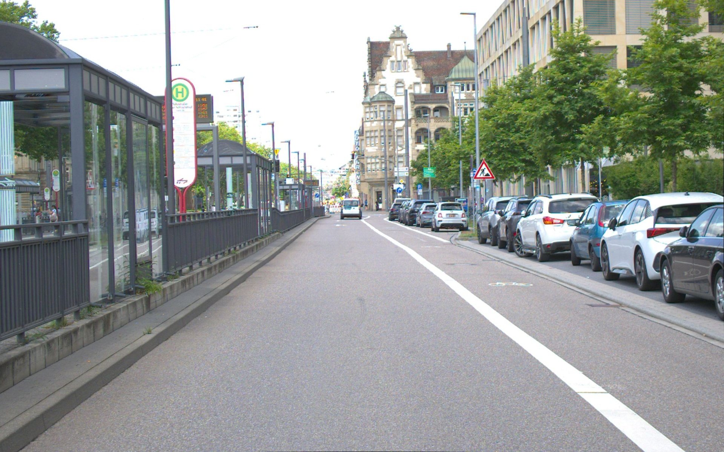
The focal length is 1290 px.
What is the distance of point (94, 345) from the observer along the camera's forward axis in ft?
39.8

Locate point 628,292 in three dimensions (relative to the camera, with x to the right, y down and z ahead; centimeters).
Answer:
(442, 116, 2122)

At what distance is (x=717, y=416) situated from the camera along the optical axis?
9291mm

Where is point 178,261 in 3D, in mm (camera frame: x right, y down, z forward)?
(-2624, 581, 18728)

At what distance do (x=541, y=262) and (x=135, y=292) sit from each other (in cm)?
1688

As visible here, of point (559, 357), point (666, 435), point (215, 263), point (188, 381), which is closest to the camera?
point (666, 435)

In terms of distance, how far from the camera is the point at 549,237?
103ft

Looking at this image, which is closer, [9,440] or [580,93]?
[9,440]

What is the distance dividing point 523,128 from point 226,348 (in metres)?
48.4

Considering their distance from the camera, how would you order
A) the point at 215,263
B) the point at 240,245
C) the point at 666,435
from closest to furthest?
the point at 666,435 → the point at 215,263 → the point at 240,245

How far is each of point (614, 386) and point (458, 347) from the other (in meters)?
2.98

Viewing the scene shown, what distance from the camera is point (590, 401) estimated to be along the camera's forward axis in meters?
9.96

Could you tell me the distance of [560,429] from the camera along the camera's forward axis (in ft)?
28.6

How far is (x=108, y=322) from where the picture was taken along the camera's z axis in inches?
505

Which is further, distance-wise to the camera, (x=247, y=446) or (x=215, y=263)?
(x=215, y=263)

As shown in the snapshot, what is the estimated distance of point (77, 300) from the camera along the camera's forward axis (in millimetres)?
12065

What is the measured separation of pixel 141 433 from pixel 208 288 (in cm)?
1218

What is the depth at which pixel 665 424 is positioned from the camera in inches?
351

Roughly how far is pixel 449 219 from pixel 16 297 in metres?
53.7

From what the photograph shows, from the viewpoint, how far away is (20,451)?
7.64 m

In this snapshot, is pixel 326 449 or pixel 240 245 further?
pixel 240 245

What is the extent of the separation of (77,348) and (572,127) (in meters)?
40.0

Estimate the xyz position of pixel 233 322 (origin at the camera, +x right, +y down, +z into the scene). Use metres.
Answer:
(-1.59, 1.27, 16.31)
